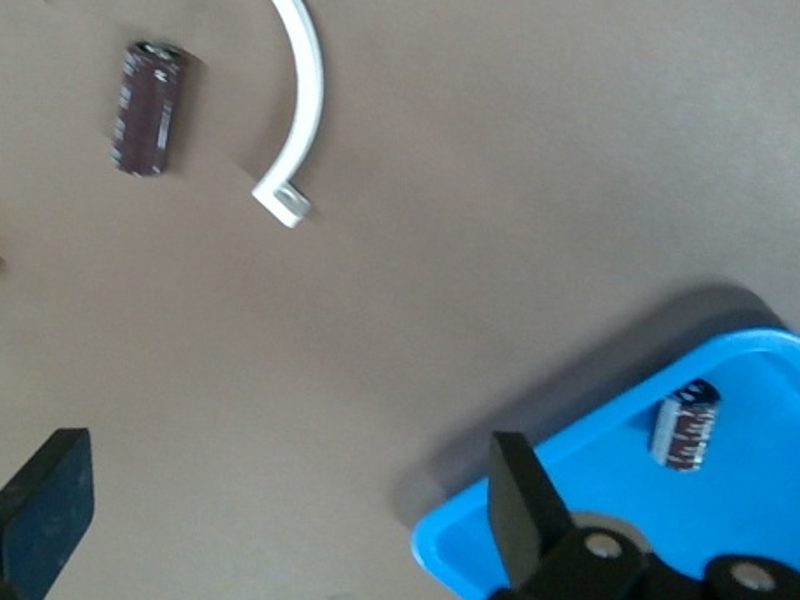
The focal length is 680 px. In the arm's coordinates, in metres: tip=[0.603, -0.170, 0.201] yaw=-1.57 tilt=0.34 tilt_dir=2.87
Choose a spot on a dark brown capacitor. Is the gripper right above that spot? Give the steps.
Dark brown capacitor: pixel (155, 66)
Where the gripper would land: (347, 173)
Error right in the image ≈ -0.088 m
Error up in the image ≈ 0.061 m
Image right, in the arm's axes = (cos(yaw), sin(yaw)) = (cos(-1.57), sin(-1.57)) = (0.001, -1.000)
Image up, in the arm's axes = (-sin(yaw), cos(yaw)) = (1.000, 0.001)
Move = error right × image right + error up × image up = -0.088 × (0.001, -1.000) + 0.061 × (1.000, 0.001) = (0.061, 0.088) m
New position = tip + move = (0.603, -0.170) + (0.061, 0.088) = (0.664, -0.082) m
Distance to move = √(0.061² + 0.088²) = 0.107 m
Lined up (within 0.02 m)? 0.107 ≥ 0.02, so no
